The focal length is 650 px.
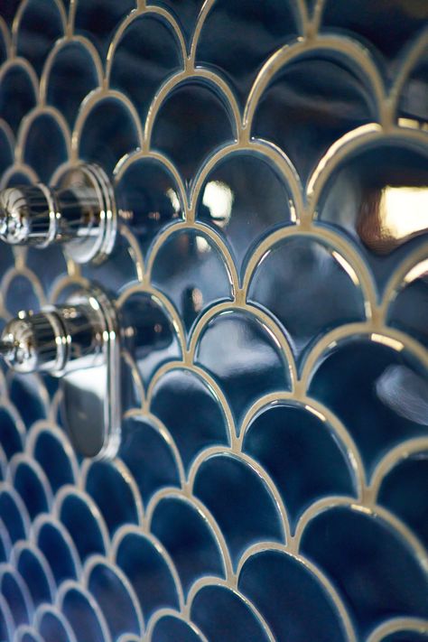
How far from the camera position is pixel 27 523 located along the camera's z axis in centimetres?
79

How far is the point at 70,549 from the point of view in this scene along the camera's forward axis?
0.73 meters

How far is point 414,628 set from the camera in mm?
409

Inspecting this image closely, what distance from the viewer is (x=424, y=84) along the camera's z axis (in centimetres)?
37

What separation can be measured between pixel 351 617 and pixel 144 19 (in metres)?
0.48

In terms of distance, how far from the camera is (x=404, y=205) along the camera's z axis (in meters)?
0.39

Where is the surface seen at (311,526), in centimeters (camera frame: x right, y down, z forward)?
(7, 15, 46)

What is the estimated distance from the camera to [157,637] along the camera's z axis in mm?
622

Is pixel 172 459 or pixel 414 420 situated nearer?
pixel 414 420

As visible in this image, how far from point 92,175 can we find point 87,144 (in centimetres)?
4

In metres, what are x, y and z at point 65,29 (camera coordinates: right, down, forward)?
(-0.14, -0.28, 0.62)

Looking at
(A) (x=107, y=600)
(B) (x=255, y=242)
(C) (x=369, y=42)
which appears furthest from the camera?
(A) (x=107, y=600)

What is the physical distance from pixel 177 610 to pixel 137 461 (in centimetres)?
14

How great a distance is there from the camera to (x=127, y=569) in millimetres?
643

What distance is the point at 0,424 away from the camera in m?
0.81

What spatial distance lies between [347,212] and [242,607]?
1.09ft

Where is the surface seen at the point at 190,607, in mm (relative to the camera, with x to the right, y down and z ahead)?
(-21, 257, 581)

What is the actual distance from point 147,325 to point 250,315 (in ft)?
0.43

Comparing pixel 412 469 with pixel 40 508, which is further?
pixel 40 508

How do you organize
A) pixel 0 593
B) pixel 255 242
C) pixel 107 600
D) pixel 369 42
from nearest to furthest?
pixel 369 42 → pixel 255 242 → pixel 107 600 → pixel 0 593

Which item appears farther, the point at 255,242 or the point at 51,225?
the point at 51,225

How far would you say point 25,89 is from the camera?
0.69 meters

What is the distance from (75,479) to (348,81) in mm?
499
